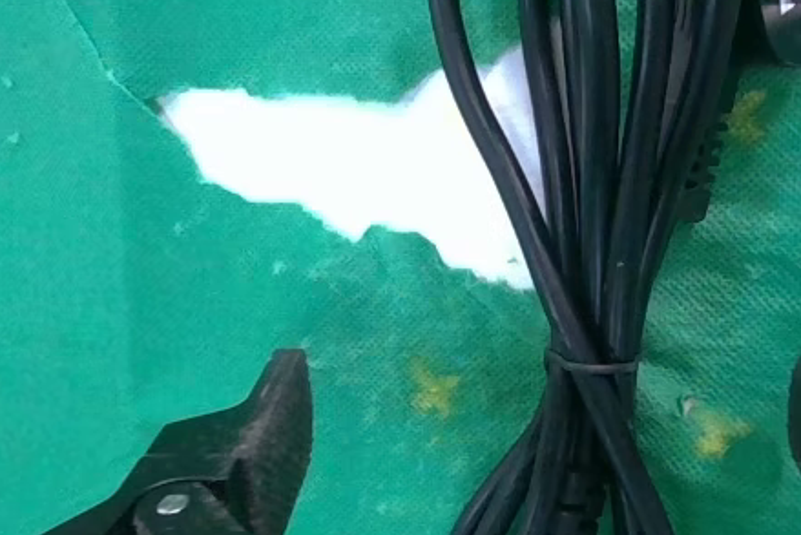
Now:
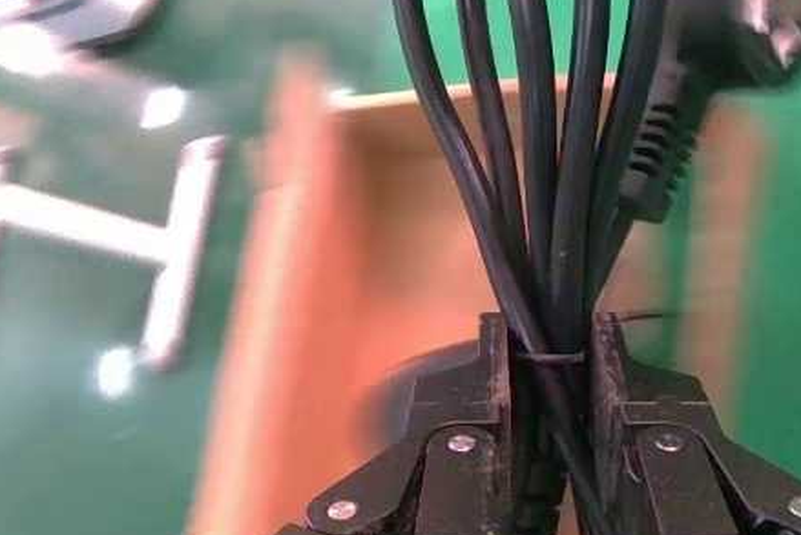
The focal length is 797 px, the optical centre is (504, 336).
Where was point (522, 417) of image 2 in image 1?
moved
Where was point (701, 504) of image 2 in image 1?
on the gripper
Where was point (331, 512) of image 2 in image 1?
on the gripper
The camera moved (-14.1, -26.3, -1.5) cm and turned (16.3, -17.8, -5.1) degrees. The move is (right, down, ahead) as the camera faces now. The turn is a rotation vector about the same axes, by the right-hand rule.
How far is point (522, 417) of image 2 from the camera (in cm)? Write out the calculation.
Match in image 1: it moved, so can't triangulate
Depth ≈ 15.9 cm
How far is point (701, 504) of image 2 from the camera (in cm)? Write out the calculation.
Match in image 1: it moves with the camera, so can't triangulate
Depth ≈ 10.6 cm
